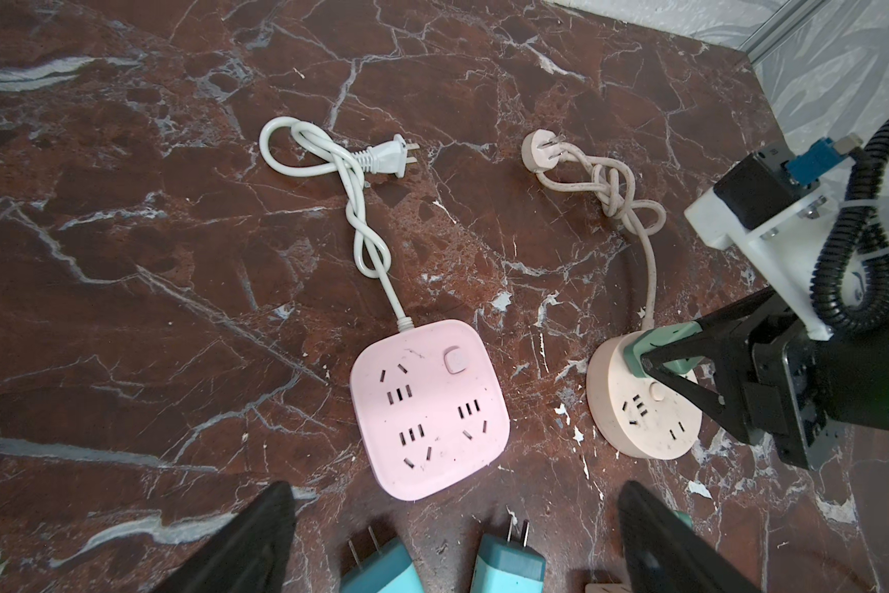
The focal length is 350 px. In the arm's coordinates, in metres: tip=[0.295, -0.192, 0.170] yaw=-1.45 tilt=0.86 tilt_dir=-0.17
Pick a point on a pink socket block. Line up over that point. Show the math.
Pink socket block: pixel (431, 415)
Spot straight below the gripper: (385, 469)
Offset right in the picture ≈ 0.028 m
Offset up in the picture ≈ 0.030 m
Picture right, in the arm's axes = (cos(yaw), sin(yaw)) = (cos(-1.45), sin(-1.45)) = (0.121, -0.993)
Picture up, in the arm's axes = (-sin(yaw), cos(yaw)) = (0.993, 0.121)
Move = offset right × picture right + offset up × picture up = 0.028 × (0.121, -0.993) + 0.030 × (0.993, 0.121) = (0.033, -0.024) m
New position = tip + move = (0.295, -0.192) + (0.033, -0.024) = (0.328, -0.216) m
Length of the move = √(0.033² + (-0.024)²) = 0.041 m
Lined up before the move (within 0.02 m)? 0.041 ≥ 0.02, so no
